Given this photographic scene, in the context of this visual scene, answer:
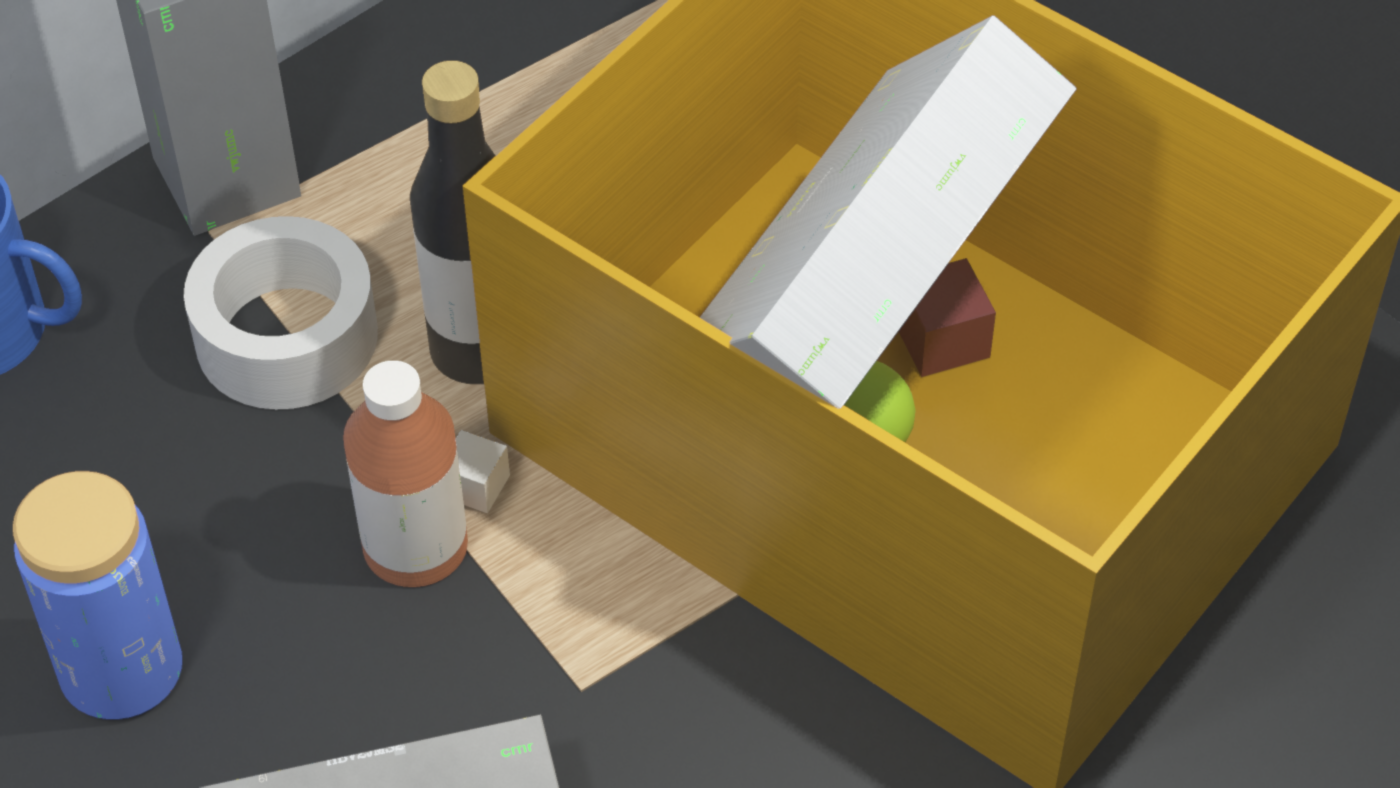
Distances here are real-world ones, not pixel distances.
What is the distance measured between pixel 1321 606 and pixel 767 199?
432 mm

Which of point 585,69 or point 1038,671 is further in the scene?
point 585,69

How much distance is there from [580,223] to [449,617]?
236mm

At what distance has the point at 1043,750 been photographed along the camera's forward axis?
1.501 metres

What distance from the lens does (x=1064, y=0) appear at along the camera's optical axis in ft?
10.292

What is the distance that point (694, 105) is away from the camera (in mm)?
1667

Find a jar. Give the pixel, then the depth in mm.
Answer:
(97, 594), 1465 mm

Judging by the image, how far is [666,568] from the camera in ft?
5.321

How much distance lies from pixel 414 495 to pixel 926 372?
33.5 centimetres

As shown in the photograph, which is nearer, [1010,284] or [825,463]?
[825,463]

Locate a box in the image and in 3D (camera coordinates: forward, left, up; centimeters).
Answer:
(888,208), at (143.0, -9.5, 9.3)

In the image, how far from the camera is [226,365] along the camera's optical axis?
65.77 inches

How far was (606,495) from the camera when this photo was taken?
163.6cm

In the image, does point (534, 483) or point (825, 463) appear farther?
point (534, 483)

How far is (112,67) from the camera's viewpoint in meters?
2.016

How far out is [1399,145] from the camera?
118.27 inches

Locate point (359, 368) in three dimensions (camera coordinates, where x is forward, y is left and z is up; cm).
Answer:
(170.3, 20.4, 1.5)

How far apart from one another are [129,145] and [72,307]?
420 mm

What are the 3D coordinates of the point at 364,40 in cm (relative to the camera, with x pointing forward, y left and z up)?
(188.0, 22.2, 23.4)
